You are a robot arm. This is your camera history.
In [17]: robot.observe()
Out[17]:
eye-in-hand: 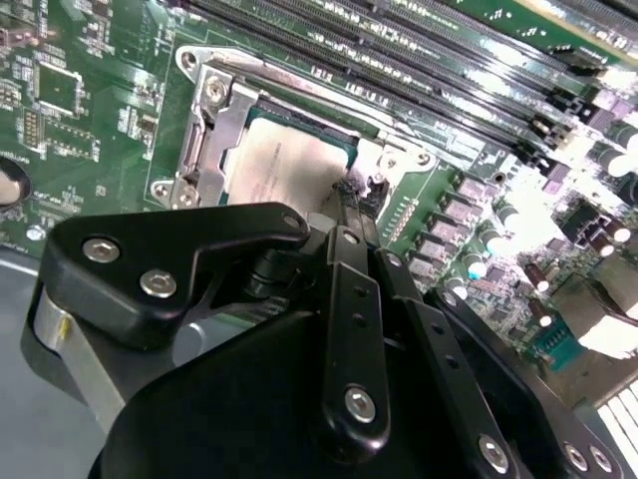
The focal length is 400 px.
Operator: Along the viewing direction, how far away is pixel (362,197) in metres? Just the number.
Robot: 0.157
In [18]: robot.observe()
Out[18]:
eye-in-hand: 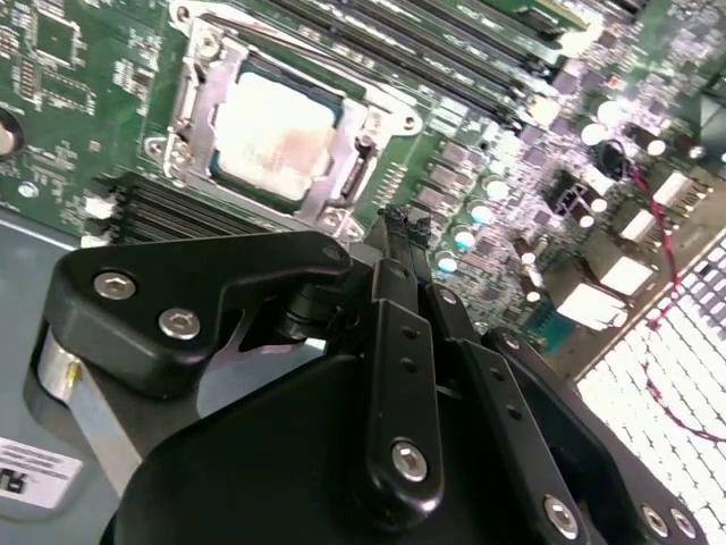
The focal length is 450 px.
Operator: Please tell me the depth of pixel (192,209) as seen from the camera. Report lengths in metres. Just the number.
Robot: 0.206
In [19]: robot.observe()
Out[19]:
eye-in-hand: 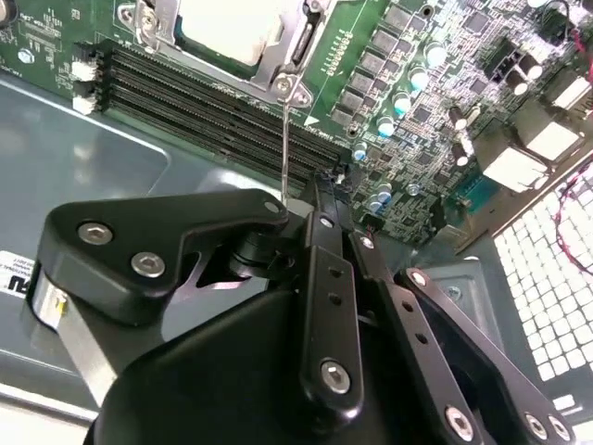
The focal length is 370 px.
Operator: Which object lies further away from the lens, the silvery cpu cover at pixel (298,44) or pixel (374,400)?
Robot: silvery cpu cover at pixel (298,44)
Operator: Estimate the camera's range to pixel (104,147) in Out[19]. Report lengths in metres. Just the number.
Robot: 0.203
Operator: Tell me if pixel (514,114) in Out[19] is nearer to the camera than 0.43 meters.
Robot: yes
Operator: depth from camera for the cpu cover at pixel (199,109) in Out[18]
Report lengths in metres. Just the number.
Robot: 0.178
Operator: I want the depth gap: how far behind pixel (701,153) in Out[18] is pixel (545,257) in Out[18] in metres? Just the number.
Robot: 0.040
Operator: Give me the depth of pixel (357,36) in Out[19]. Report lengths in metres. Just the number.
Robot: 0.167
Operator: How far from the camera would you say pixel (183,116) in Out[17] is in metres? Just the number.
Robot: 0.151
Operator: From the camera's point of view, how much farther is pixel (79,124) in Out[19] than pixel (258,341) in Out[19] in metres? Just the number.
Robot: 0.135
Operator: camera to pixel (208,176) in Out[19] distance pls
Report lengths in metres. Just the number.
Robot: 0.221
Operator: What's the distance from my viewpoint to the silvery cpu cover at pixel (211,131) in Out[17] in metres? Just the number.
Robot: 0.148
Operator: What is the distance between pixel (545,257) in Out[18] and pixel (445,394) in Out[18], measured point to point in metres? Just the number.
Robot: 0.140
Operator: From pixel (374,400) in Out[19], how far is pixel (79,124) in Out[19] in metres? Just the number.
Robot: 0.213
